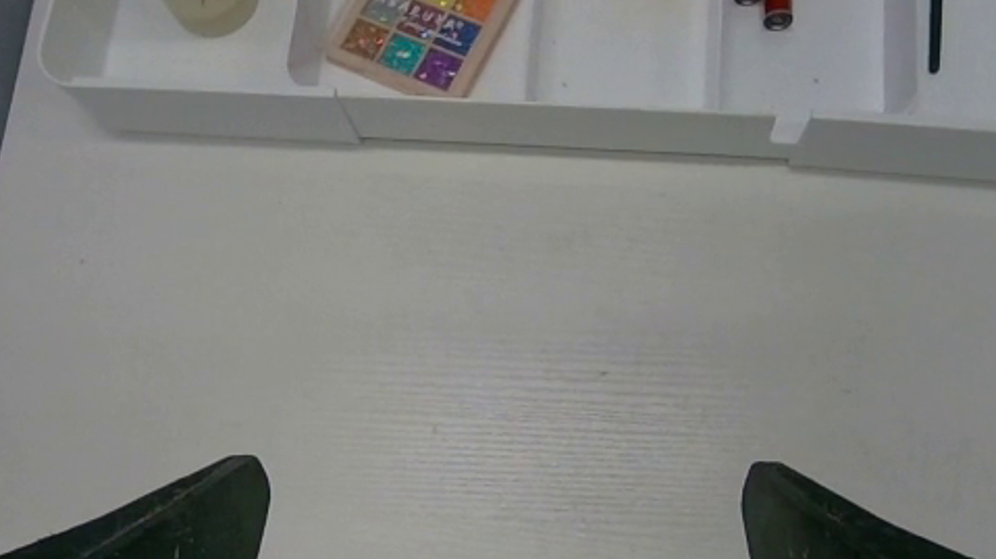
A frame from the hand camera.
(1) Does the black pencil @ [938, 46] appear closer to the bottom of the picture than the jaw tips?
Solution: No.
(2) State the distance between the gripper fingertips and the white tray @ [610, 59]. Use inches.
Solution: My estimate: 10.9 inches.
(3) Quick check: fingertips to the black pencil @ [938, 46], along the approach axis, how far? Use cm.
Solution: About 26.4 centimetres.
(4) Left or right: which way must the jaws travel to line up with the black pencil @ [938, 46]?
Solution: My answer: right.
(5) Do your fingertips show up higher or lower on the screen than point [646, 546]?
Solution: The fingertips are higher in the picture.
